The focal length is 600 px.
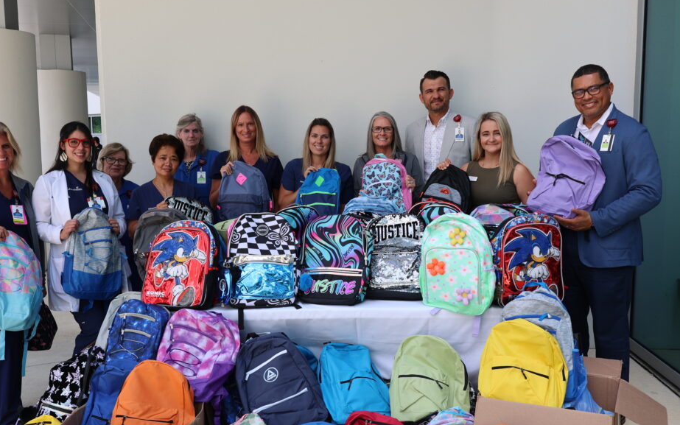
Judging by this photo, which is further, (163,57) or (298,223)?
(163,57)

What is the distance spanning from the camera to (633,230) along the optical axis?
3270 mm

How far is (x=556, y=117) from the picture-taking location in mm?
4973

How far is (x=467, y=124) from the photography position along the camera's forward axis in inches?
189

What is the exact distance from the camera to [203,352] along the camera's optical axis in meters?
2.87

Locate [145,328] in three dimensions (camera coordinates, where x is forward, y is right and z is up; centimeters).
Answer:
(294, -96, -57)

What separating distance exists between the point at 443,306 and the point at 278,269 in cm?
88

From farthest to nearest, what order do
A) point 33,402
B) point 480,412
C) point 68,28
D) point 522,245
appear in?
point 68,28 > point 33,402 > point 522,245 > point 480,412

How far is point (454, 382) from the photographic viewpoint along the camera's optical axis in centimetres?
294

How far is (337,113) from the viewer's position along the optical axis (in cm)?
562

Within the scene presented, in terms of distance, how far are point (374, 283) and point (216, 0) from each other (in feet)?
11.3

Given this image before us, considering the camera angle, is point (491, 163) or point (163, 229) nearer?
point (163, 229)

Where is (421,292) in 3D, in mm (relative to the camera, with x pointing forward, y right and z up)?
(3216, 436, -429)

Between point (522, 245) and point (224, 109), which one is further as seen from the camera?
point (224, 109)

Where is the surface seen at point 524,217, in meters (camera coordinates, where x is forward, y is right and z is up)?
(3.18, 0.96, -0.03)

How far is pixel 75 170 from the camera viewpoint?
3.74 m

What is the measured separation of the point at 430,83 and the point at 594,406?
2753 mm

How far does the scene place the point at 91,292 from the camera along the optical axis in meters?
3.48

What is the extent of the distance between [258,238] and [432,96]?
2111mm

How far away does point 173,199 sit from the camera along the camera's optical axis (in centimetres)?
385

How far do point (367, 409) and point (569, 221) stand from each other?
144 cm

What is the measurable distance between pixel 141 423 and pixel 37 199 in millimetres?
1764

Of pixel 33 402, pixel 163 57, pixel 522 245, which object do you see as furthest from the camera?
pixel 163 57
